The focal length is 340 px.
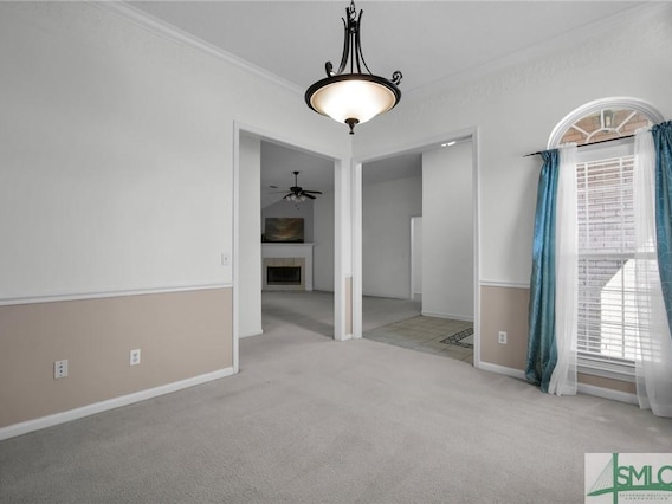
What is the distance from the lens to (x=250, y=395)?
109 inches

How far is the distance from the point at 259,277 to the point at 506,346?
337 cm

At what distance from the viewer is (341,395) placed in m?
2.78

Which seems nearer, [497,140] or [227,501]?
[227,501]

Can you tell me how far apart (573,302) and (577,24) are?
2.27 meters

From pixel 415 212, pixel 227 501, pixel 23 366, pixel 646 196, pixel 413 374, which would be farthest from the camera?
pixel 415 212

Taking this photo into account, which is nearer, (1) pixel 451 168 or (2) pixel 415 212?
(1) pixel 451 168

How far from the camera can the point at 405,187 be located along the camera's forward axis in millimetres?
8521

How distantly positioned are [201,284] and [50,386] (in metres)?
1.24

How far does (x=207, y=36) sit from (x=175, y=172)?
3.98 feet

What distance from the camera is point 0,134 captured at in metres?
2.08

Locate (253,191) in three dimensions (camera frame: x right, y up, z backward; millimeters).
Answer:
(-1184, 878, -4890)

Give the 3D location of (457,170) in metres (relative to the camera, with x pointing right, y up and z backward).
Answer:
(2.15, 1.44, -6.14)

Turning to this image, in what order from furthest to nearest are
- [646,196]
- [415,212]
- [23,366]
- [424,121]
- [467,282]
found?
[415,212], [467,282], [424,121], [646,196], [23,366]

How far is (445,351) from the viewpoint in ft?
13.4

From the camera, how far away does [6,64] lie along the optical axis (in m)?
2.11

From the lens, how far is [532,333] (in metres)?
3.03

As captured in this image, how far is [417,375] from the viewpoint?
3259 mm

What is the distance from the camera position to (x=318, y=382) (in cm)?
305

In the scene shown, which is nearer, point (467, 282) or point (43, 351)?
point (43, 351)

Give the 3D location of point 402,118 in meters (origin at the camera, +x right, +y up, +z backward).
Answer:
(0.80, 1.60, -4.13)

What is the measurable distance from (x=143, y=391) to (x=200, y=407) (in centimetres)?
54

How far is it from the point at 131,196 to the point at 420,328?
4.33 metres
